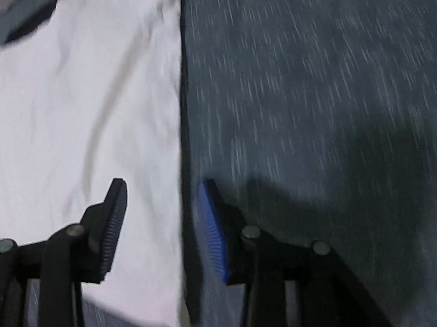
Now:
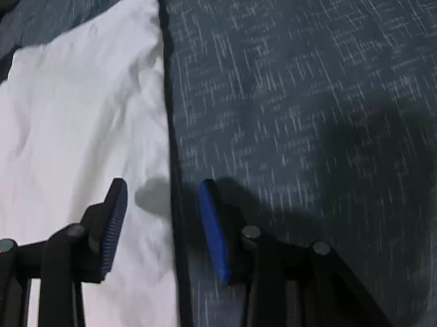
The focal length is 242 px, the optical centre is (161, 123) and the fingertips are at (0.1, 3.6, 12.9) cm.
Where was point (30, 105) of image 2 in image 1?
[72, 38]
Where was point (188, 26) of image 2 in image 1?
out of view
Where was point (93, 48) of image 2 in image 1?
out of view
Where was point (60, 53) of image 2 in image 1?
out of view
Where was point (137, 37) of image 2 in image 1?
out of view
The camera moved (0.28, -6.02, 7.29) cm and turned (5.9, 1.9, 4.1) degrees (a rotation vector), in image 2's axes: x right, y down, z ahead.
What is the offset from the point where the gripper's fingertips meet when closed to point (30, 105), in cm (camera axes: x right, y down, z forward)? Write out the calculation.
Same point in image 1: (72, 38)
Lens distortion: too large to triangulate
Estimated depth ≈ 24.5 cm
Right of the camera ≈ -14.9 cm
Down from the camera ≈ -2.0 cm
Offset = (right, down, depth) - fingertips = (-14.9, -2.0, 24.5) - (0.1, 3.6, 12.9) = (-15.0, -5.6, 11.6) cm
Is that point where the fingertips would close? no
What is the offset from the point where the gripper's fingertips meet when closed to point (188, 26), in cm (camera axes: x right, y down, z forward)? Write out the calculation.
Same point in image 1: out of view, so can't triangulate
Estimated depth ≈ 18.3 cm
Right of the camera ≈ 2.2 cm
Down from the camera ≈ -7.8 cm
Offset = (right, down, depth) - fingertips = (2.2, -7.8, 18.3) - (0.1, 3.6, 12.9) = (2.1, -11.4, 5.4) cm
Is that point where the fingertips would close? no
